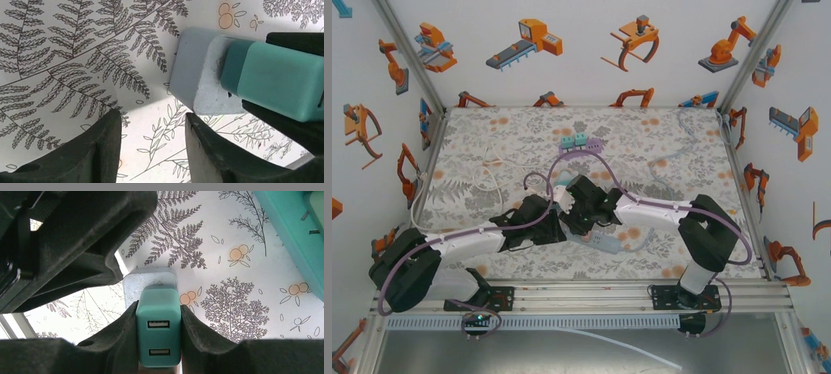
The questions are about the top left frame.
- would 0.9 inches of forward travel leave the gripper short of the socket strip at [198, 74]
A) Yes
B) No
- B
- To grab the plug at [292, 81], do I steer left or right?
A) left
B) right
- B
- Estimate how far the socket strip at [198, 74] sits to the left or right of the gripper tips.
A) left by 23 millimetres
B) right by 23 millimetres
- B
